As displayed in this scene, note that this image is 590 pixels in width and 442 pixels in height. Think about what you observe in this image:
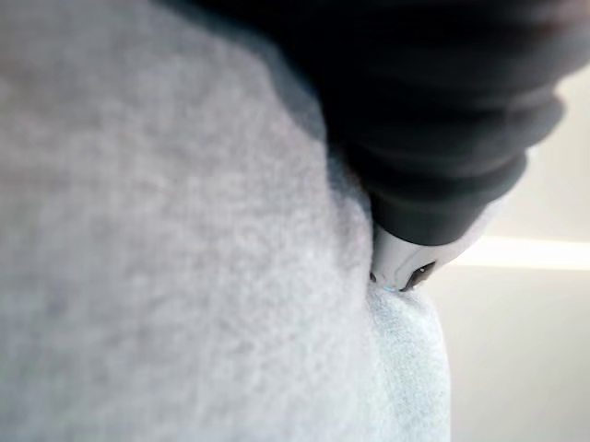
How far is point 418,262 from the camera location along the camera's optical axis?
0.08 m

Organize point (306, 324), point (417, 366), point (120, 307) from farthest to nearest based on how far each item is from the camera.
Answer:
point (417, 366), point (306, 324), point (120, 307)

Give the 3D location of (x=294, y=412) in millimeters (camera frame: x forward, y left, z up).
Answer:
(62, 2, -41)

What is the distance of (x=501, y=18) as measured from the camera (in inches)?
1.76

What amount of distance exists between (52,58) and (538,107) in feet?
0.27

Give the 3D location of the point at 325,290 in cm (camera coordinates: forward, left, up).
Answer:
(6.9, -0.6, -1.5)

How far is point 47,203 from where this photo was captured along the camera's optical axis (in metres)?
0.04

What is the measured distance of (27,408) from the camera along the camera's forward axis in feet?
0.13

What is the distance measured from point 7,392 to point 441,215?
0.275ft

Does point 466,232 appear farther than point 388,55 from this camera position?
Yes

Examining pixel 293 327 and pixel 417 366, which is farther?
pixel 417 366

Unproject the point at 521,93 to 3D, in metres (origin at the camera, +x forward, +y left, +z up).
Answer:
(0.049, -0.038, 0.024)

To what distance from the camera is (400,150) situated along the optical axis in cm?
5.6

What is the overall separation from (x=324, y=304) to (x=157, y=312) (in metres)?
0.04

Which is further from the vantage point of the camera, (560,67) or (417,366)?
(417,366)

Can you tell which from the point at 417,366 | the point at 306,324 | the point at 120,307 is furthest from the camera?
the point at 417,366

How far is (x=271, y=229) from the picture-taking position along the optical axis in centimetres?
6.0

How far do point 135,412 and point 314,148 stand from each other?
0.195 feet

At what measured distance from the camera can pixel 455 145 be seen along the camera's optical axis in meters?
0.05

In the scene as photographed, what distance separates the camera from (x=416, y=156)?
5.5 cm

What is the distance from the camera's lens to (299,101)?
2.42 inches

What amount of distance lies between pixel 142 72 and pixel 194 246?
3.0 cm
